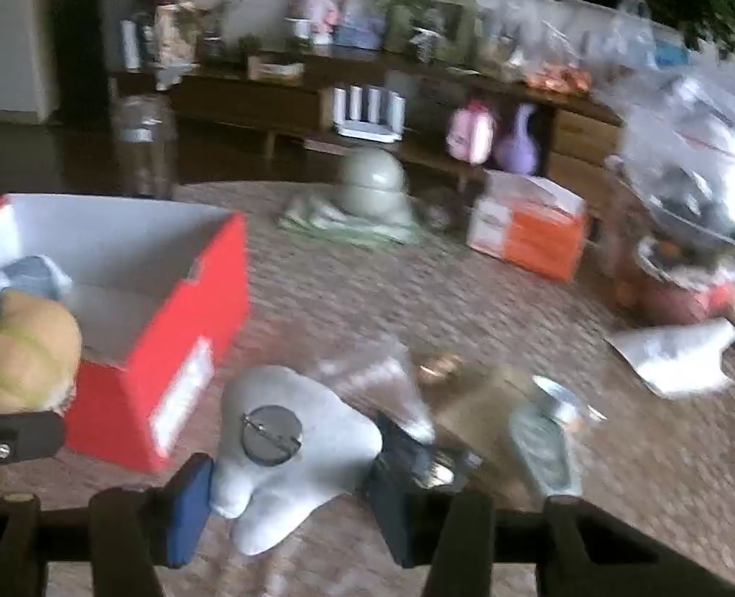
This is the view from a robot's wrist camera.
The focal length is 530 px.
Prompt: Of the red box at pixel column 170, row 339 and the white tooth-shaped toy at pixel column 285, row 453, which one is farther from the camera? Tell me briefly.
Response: The red box lies farther out.

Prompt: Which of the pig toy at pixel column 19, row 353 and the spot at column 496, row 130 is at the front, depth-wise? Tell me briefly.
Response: Going with the pig toy at pixel column 19, row 353.

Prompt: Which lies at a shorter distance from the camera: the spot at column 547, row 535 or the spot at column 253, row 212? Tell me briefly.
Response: I'd say the spot at column 547, row 535.

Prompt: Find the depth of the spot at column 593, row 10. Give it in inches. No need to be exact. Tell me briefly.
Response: The camera is 62 inches from the spot at column 593, row 10.

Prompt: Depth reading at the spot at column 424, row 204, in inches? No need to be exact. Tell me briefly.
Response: 27 inches or so.

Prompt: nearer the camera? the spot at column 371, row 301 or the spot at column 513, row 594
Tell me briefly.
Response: The spot at column 513, row 594 is closer.

